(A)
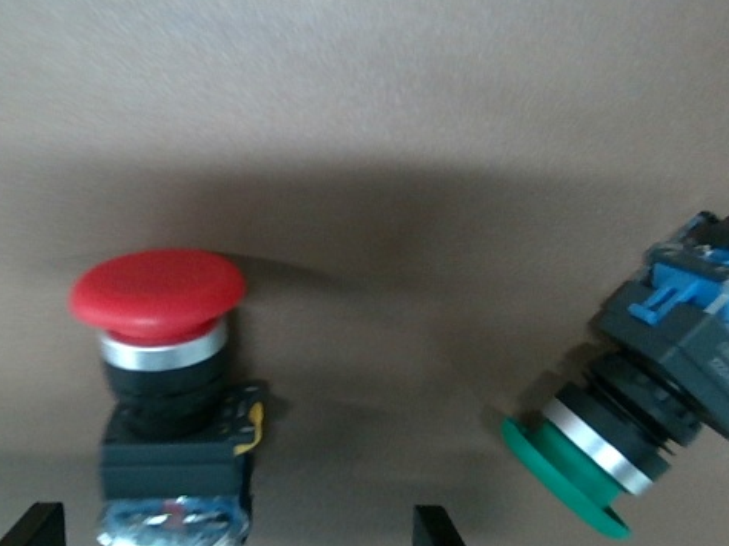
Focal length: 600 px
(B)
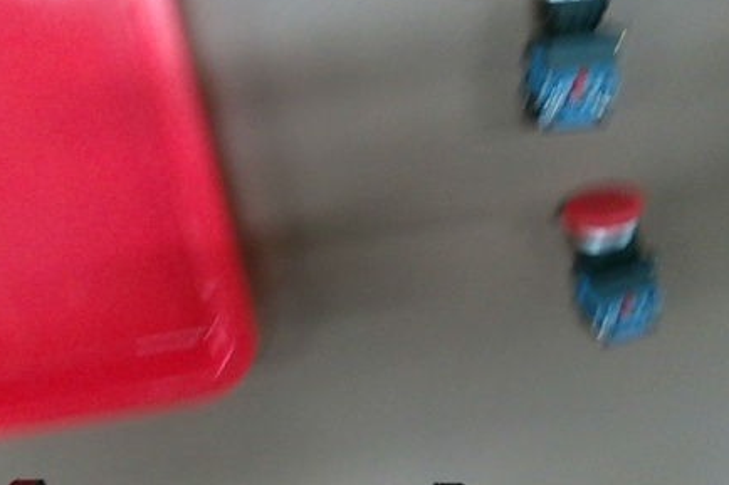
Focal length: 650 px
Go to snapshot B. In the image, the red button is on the right.
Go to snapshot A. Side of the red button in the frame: left.
